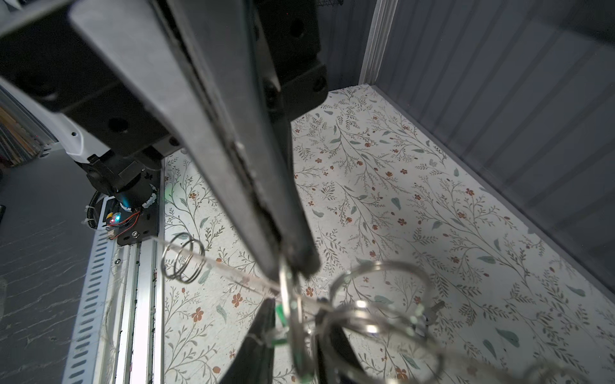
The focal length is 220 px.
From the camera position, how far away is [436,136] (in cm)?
64.1

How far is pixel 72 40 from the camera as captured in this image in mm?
61

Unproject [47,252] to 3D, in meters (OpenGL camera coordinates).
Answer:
(-0.473, -0.118, -0.410)

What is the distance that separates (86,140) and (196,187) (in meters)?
0.211

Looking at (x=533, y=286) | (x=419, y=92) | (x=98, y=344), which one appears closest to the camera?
(x=98, y=344)

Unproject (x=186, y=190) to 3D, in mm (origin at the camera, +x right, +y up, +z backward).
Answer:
(-256, -8, -505)

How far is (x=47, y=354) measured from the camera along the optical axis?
0.316 metres

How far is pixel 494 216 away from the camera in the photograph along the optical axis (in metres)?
0.459

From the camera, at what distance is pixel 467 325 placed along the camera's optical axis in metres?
0.340

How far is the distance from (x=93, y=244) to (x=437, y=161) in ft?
2.594

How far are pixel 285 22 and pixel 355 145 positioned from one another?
0.535 metres

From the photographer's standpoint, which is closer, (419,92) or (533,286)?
(533,286)

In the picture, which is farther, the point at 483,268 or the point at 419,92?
the point at 419,92

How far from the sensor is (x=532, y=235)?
0.433 metres

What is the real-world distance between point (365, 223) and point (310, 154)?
22.4 centimetres

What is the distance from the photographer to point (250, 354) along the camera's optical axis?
63 mm

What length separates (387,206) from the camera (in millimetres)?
475
